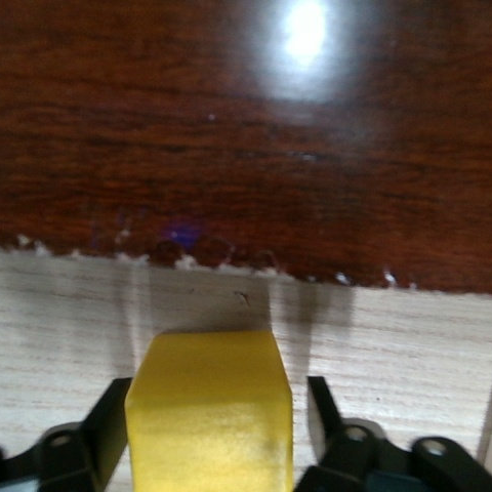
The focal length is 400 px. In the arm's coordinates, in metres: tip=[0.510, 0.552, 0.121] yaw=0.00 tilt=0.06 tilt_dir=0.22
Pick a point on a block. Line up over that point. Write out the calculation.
Block: at (210, 405)
Where the gripper would land: (219, 391)
Gap right in the picture: about -0.002 m
Gap up in the picture: about 0.021 m, after correcting for the viewing angle (in raw pixels, the point is below the landing spot)
Picture right, in the arm's axes = (cos(yaw), sin(yaw)) = (cos(0.00), sin(0.00)) = (1.000, 0.000)
Picture up, in the arm's axes = (-sin(yaw), cos(yaw)) = (0.000, 1.000)
Move = gap right * picture right + gap up * picture up = -0.002 * (1.000, 0.000) + 0.021 * (0.000, 1.000) = (-0.002, 0.021) m
New position = tip + move = (0.510, 0.552) + (-0.002, 0.021) = (0.508, 0.573) m
Length of the move = sqrt((-0.002)^2 + 0.021^2) = 0.021 m
Lined up already (within 0.02 m)? 0.021 >= 0.02, so no
